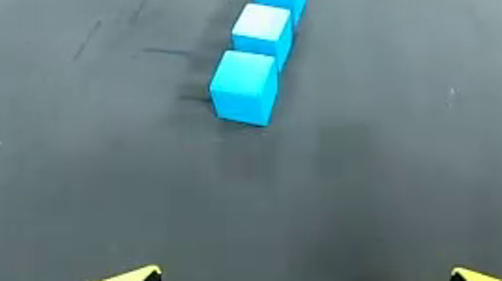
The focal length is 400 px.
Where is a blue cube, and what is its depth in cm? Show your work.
Position in the image: (242, 88)
Edge pixels: (238, 120), (249, 53)
Size in the image = √((249 - 238)² + (120 - 53)²) = 68 px
True size ≈ 3.9 cm
Distance = focal length × true size / size in the image = 400 × 3.9 / 68 = 22.9 cm
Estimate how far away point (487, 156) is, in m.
0.224
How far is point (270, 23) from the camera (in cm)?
23.9
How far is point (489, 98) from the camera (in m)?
0.246
